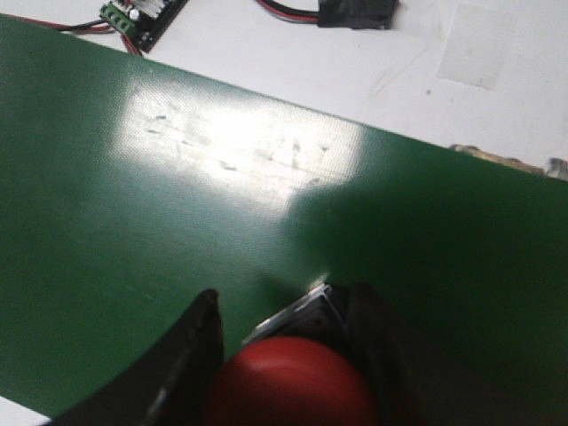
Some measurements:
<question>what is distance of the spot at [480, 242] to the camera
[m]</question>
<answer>0.155</answer>
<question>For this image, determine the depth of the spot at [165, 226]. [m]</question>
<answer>0.170</answer>
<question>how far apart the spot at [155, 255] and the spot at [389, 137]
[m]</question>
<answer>0.099</answer>
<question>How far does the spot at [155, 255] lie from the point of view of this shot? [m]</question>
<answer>0.170</answer>
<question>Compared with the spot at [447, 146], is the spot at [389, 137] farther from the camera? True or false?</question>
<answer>False.</answer>
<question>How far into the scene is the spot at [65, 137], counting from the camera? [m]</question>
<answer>0.177</answer>
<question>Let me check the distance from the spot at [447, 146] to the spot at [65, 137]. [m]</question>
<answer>0.180</answer>
